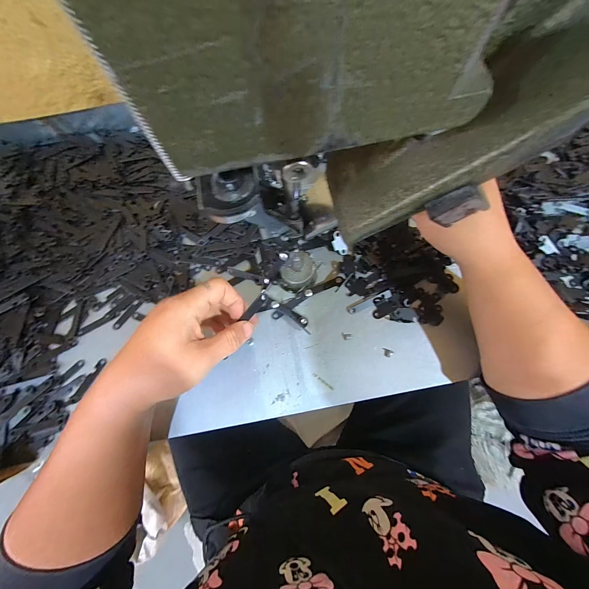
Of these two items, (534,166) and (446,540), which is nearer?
(446,540)

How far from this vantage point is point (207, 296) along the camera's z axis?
0.725 ft

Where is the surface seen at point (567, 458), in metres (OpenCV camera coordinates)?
(0.232, 0.139, 0.228)

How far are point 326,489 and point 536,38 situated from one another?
37.9 cm

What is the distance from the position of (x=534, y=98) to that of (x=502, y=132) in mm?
11

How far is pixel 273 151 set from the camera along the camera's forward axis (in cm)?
8.0

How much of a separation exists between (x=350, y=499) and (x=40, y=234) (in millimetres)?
461

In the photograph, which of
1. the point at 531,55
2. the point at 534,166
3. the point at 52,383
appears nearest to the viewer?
the point at 531,55

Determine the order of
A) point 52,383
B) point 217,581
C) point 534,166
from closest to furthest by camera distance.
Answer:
point 217,581 → point 52,383 → point 534,166

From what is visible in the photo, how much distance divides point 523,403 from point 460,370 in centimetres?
5.9

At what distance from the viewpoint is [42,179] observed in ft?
1.098

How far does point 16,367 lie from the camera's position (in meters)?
0.292

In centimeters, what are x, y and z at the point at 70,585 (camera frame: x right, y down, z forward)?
(-16.4, 21.3, 19.7)

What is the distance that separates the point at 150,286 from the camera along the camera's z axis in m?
0.312

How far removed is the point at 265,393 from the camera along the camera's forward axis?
0.285m

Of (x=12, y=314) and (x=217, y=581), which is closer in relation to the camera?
(x=217, y=581)

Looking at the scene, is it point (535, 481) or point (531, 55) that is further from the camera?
point (535, 481)

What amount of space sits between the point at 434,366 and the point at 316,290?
0.488ft

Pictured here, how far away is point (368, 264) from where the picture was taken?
0.309 metres

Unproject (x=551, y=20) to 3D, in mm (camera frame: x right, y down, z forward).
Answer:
(79, -84, 83)

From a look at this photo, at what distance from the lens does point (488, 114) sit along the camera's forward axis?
9.8cm

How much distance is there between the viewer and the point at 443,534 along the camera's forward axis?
24.4cm

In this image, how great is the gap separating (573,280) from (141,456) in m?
0.480
